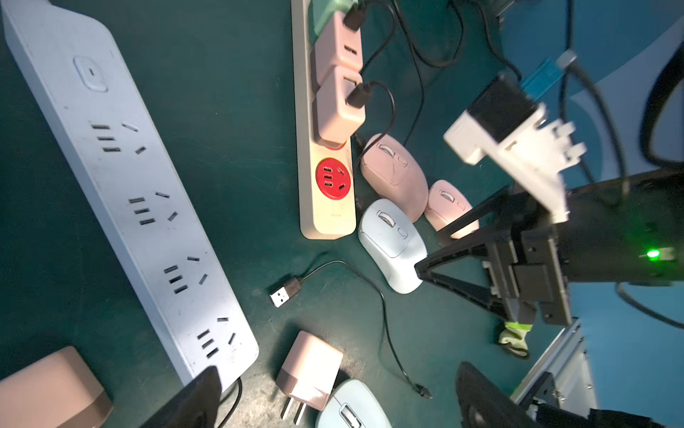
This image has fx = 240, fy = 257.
Would pushing the white power strip toward the loose pink charger send it rightward in this image?
Answer:
yes
If someone pokes the right side of the loose pink charger from the camera's perspective, does it slide farther or closer with respect to the white power strip?
Answer:
closer
Viewed upside down, would the white power strip look lower in the photo than the loose pink charger?
Answer:
yes
